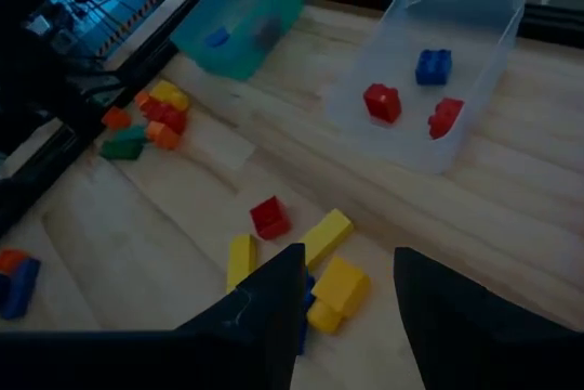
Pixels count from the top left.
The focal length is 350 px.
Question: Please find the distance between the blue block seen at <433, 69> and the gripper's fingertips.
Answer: 32.0 cm.

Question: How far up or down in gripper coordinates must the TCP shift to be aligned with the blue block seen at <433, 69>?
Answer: 5.1 cm up.

